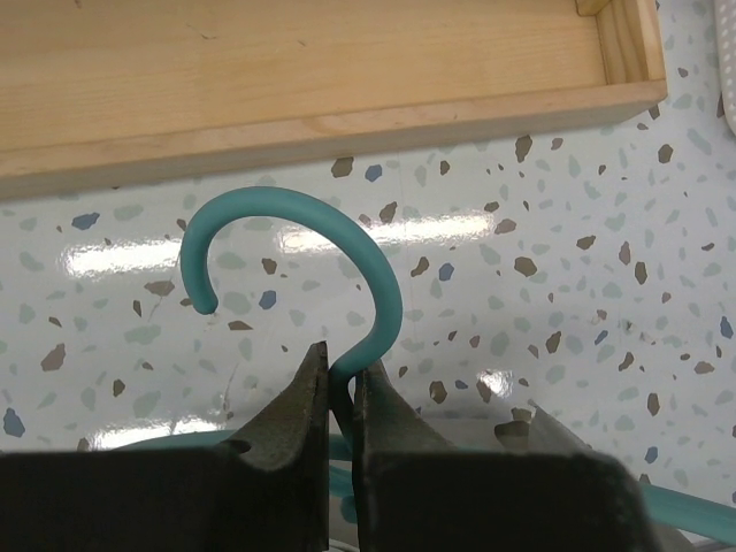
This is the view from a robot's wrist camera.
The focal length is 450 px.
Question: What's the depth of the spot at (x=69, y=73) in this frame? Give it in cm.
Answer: 32 cm

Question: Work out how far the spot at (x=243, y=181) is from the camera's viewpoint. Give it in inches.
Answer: 14 in

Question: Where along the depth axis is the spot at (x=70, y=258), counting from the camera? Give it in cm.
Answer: 33 cm

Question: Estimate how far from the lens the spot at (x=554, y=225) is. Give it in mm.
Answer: 390 mm

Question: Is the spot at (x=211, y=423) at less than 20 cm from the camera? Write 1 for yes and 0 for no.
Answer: 0

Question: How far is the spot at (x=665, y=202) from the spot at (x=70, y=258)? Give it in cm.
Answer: 50 cm

